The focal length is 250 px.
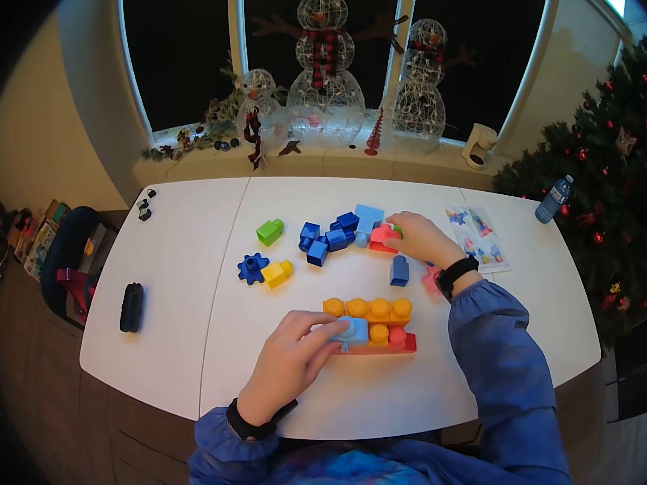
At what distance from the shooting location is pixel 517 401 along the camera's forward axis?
17.5 cm

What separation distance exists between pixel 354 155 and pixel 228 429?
4.343ft

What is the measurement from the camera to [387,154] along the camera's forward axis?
1.296 metres

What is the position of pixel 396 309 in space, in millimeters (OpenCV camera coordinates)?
(99, 92, 321)

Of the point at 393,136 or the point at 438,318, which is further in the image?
the point at 393,136

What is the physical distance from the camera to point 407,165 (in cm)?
131.4

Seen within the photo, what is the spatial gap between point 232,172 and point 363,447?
1324 mm

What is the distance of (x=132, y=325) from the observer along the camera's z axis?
38.0 cm

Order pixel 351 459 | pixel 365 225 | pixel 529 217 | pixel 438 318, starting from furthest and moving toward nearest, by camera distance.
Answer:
pixel 529 217 → pixel 365 225 → pixel 438 318 → pixel 351 459

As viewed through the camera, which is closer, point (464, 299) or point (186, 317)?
point (464, 299)

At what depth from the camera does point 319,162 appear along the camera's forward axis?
1.293 meters

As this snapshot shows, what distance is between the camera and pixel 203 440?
220 millimetres

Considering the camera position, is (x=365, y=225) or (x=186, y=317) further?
(x=365, y=225)

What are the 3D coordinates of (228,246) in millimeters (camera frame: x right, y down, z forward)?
(-207, 9, 514)

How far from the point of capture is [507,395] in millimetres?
192

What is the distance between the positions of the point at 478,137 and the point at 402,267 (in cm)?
123.0

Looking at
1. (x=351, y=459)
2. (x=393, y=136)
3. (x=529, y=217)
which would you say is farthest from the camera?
(x=393, y=136)

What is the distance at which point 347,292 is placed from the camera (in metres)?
0.451

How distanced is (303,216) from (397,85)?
42.63 inches

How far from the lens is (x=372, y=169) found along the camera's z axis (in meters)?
1.314

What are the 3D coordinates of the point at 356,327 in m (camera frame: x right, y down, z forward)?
(0.039, 0.105, 0.294)

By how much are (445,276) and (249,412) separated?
32.0 centimetres

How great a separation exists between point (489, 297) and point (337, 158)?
1178mm
